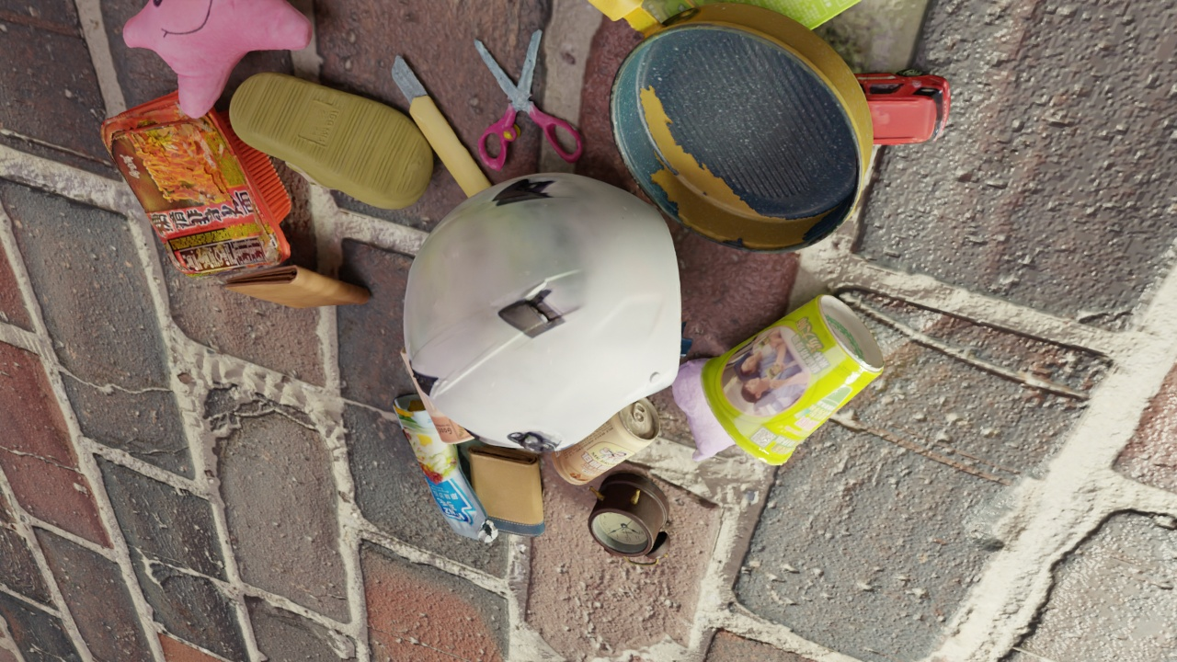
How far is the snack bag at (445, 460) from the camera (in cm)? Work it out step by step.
Edge pixels: (407, 394), (479, 541)
Actual size ≈ 19.1 cm
Apparent size = sqrt((479 - 407)^2 + (541 - 394)^2) = 164 px
Focal length ≈ 840 px
Distance = focal length * actual size / apparent size = 840 * 19.1 / 164 = 97.8 cm
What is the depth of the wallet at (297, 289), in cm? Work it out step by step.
Edge pixels: (224, 283), (369, 297)
Actual size ≈ 15.6 cm
Apparent size = sqrt((369 - 224)^2 + (297 - 283)^2) = 146 px
Distance = focal length * actual size / apparent size = 840 * 15.6 / 146 = 89.8 cm
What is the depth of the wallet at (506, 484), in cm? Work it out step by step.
Edge pixels: (507, 448), (507, 532)
Actual size ≈ 9.9 cm
Apparent size = 532 - 448 = 84 px
Distance = focal length * actual size / apparent size = 840 * 9.9 / 84 = 99.0 cm
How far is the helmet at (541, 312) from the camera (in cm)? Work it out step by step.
Edge pixels: (402, 312), (681, 312)
Actual size ≈ 22.5 cm
Apparent size = 681 - 402 = 279 px
Distance = focal length * actual size / apparent size = 840 * 22.5 / 279 = 67.7 cm
